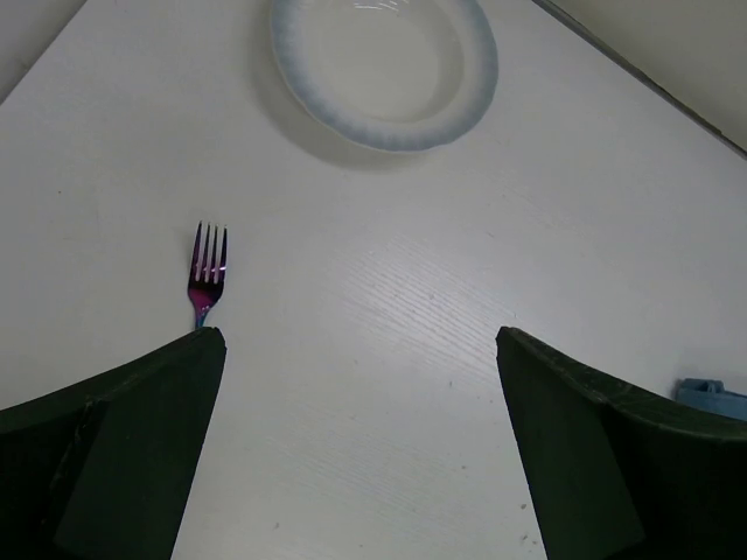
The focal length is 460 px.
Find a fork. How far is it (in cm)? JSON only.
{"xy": [206, 279], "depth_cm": 35.7}
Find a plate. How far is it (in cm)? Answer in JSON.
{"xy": [398, 75], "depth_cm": 43.7}
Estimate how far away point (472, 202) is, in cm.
44.1
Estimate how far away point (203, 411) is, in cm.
13.3
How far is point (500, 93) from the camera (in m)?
0.468
